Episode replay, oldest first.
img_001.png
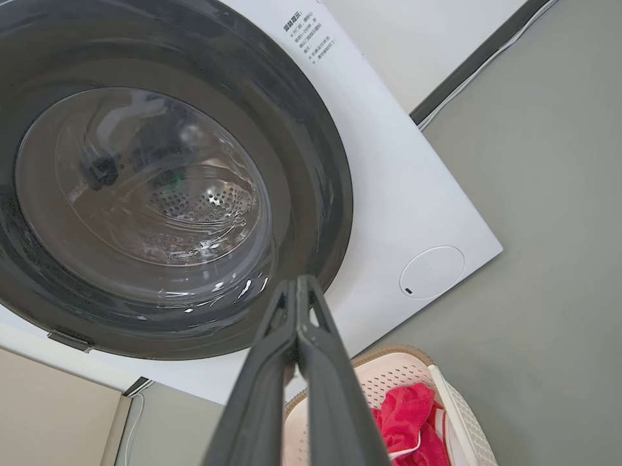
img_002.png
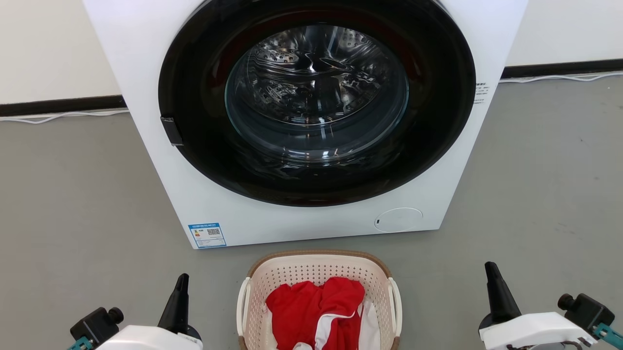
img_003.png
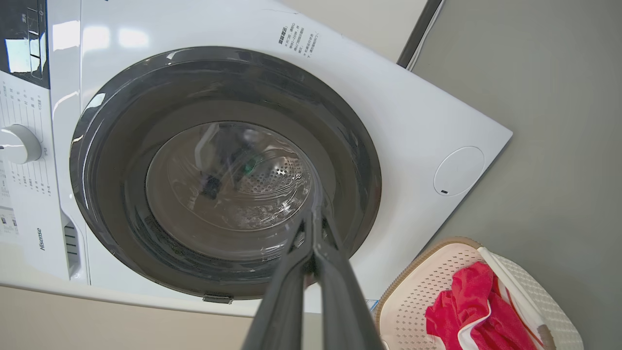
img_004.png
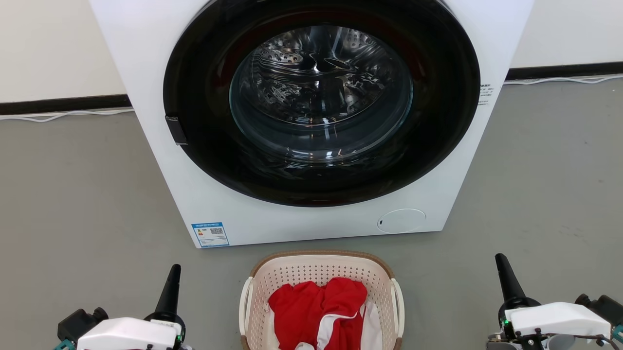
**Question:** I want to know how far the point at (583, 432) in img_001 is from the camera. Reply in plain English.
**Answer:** It's 338 millimetres away.

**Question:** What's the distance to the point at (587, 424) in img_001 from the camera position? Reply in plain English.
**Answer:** 337 millimetres or so.

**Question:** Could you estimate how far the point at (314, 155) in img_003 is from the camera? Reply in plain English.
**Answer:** Maybe 359 millimetres.

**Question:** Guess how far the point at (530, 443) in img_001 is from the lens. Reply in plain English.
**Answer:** I'd estimate 366 millimetres.

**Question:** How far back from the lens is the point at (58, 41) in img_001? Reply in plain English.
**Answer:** Approximately 242 millimetres.

